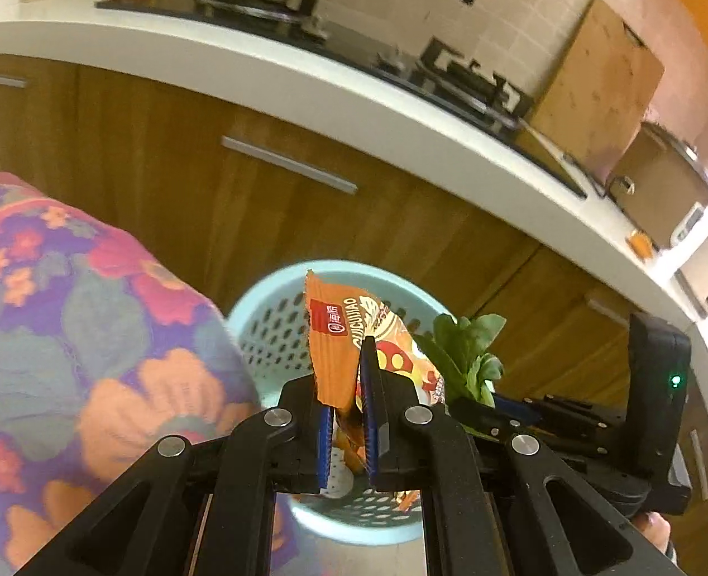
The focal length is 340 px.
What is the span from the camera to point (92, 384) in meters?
0.137

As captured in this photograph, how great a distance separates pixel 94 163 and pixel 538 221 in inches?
21.52

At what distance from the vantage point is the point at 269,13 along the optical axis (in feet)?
1.253

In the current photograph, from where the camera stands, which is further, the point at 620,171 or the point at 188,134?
the point at 620,171

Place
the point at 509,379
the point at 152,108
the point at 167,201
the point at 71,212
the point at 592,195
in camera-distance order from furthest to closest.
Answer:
1. the point at 509,379
2. the point at 592,195
3. the point at 167,201
4. the point at 152,108
5. the point at 71,212

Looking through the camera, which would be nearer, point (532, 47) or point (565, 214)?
point (565, 214)

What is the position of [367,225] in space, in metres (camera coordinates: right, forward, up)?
(0.015, 0.374, 0.069)

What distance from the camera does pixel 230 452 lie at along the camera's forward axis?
68mm

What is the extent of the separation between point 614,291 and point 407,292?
32.7cm

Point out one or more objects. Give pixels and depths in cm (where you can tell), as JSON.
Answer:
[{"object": "floral cloth", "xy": [32, 342]}, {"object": "pale blue perforated trash basket", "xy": [267, 320], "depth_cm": 32.6}, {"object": "orange snack packet", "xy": [345, 337], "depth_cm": 12.1}, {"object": "white counter", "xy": [295, 68], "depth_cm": 24.4}]

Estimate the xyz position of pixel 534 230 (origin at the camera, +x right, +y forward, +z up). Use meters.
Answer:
(0.196, 0.332, 0.060)

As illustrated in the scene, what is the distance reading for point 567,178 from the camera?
374 millimetres

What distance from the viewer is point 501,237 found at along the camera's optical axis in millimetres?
364

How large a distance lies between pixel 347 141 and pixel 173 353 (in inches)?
8.95

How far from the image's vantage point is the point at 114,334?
158 millimetres

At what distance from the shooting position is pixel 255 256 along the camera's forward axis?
1.399 ft

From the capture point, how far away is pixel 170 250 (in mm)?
432

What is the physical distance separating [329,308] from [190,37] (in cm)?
28.3
